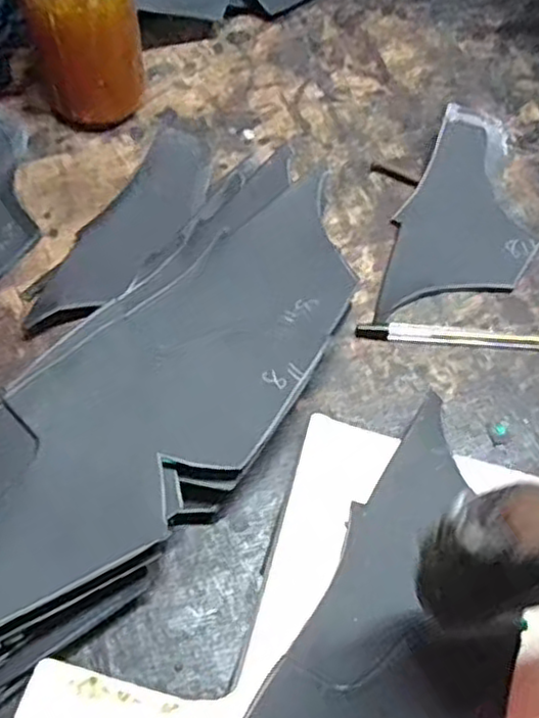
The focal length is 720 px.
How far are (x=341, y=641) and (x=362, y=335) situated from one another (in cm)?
16.7

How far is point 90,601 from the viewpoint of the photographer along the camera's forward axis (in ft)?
0.97

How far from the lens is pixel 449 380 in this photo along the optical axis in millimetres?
378

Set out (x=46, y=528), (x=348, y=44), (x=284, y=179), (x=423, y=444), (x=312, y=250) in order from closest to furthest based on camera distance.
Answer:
(x=46, y=528) → (x=423, y=444) → (x=312, y=250) → (x=284, y=179) → (x=348, y=44)

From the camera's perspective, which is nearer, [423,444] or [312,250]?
[423,444]

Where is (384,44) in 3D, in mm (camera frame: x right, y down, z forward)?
(79, -215, 509)

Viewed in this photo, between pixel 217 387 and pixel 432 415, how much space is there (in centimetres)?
10.2

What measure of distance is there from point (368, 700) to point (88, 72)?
1.182 feet

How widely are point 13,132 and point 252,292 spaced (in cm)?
20.3

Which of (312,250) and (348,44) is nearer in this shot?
(312,250)

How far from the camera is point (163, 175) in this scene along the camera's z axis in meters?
0.43

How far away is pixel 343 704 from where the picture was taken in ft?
0.88

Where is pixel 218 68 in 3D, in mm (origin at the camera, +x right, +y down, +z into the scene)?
(-34, -192, 490)

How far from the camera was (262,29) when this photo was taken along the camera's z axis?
0.52 metres

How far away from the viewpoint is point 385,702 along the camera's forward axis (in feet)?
0.89

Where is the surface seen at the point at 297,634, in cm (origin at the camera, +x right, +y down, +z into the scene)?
(1.1, 11.0, 28.1)

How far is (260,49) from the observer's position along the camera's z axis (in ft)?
1.65

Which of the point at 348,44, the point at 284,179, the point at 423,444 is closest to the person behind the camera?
the point at 423,444

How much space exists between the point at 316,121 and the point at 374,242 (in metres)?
0.10

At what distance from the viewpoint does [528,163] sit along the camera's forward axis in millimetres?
460

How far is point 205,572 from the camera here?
0.32 meters

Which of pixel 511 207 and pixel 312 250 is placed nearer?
pixel 312 250

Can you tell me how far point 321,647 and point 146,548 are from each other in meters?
0.08
